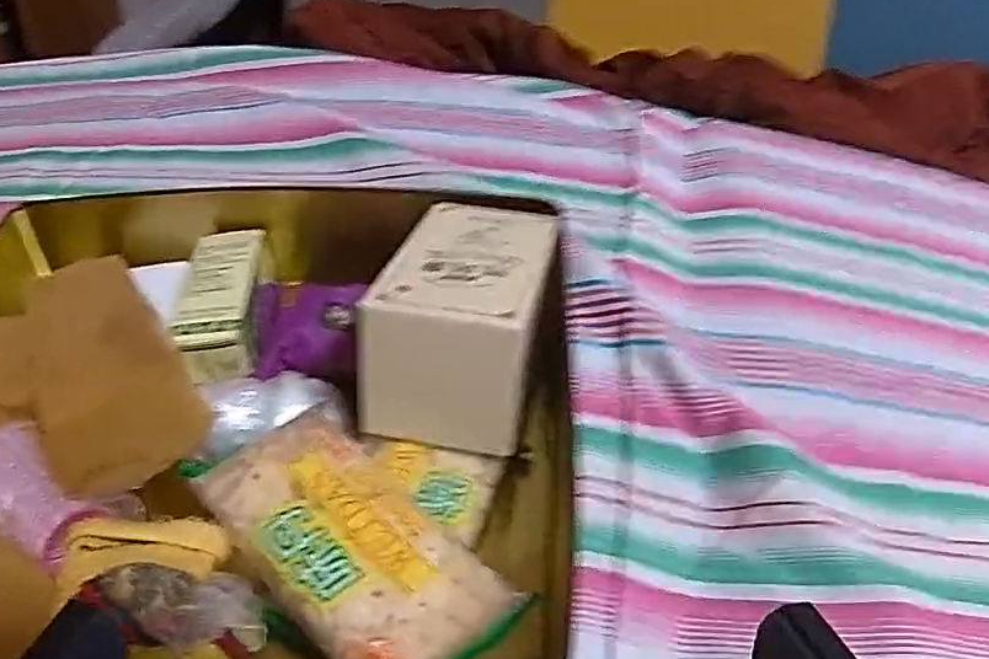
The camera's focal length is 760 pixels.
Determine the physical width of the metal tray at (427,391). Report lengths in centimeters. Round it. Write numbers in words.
not found
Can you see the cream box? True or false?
true
